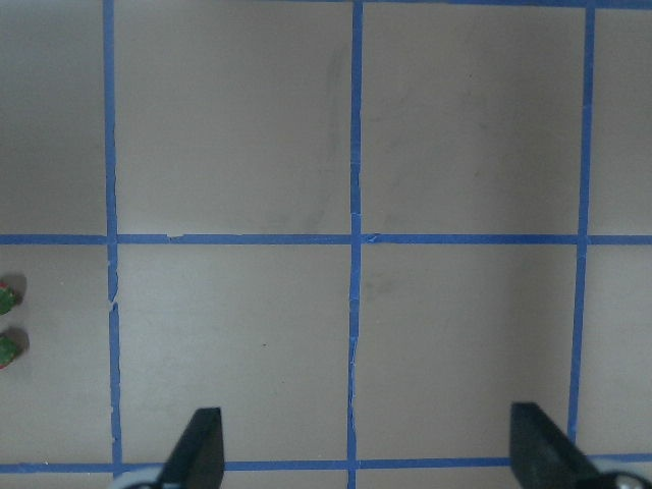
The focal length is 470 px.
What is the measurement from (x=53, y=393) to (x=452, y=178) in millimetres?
461

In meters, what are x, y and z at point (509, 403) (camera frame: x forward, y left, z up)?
(0.503, -0.194, -0.167)

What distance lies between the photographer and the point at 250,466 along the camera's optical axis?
1.629 ft

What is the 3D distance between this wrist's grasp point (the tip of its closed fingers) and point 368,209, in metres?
0.335

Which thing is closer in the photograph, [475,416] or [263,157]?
[263,157]

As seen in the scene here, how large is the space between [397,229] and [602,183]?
0.217 m

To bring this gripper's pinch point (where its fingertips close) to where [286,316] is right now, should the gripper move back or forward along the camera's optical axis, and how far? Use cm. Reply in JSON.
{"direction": "forward", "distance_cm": 32.5}

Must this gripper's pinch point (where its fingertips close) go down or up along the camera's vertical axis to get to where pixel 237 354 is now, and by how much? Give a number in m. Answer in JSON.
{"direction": "down", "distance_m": 0.052}

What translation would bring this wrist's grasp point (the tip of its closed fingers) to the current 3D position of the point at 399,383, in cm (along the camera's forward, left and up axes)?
(33.6, -6.4, -8.6)

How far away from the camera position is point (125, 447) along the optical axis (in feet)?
1.598

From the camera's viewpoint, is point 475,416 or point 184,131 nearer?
point 184,131

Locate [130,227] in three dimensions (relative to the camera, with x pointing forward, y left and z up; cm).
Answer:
(47.1, 19.5, 1.9)

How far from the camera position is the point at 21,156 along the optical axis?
1.510ft

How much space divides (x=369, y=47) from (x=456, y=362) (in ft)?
1.093

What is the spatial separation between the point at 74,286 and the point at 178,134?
0.603ft

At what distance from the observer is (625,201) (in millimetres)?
490

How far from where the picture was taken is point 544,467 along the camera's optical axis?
0.403 feet

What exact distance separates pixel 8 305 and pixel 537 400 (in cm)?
54.6

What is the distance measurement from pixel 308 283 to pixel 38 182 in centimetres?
28.3

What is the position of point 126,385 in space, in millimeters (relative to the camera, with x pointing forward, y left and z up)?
(483, 204, -142)

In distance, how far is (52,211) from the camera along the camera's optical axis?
18.33 inches

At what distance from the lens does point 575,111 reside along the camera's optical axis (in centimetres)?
48.0

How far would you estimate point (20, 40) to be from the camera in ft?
1.482

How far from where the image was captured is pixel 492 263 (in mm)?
490
